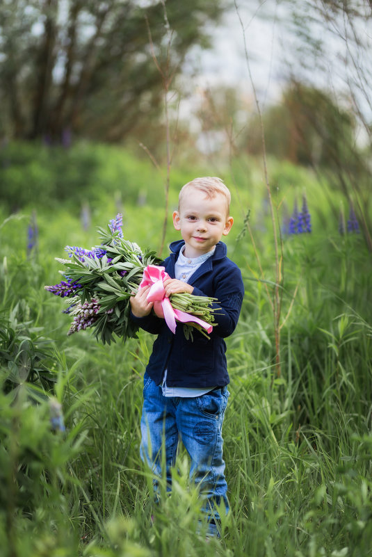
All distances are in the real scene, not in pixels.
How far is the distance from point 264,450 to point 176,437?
0.51 metres

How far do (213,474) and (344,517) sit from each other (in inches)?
20.7

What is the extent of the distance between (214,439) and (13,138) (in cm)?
959

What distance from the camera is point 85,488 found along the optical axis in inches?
83.1

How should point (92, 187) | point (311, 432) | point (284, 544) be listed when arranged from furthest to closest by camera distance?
point (92, 187)
point (311, 432)
point (284, 544)

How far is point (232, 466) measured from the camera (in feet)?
7.22

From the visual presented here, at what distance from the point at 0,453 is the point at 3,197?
21.7 ft

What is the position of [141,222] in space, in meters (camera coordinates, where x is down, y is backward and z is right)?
(-0.68, -5.54, -0.54)

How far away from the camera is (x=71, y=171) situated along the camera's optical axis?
27.5 ft

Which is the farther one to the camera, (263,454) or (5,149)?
(5,149)

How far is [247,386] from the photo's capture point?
250cm

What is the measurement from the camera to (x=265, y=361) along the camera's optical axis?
2.83m

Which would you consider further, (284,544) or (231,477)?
(231,477)

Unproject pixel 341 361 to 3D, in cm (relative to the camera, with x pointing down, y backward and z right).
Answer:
(52, -284, 96)

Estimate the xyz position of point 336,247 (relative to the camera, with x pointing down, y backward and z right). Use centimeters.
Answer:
(-20, -302, 99)

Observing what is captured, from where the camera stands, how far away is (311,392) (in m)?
2.62

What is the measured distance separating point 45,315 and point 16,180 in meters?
5.06

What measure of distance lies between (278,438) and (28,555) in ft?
5.37

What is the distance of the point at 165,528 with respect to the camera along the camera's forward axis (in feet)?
4.58

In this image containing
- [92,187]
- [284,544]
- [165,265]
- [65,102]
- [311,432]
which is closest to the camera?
[284,544]

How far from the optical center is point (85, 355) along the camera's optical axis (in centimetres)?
274

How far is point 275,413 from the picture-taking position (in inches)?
95.9

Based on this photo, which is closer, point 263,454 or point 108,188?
point 263,454
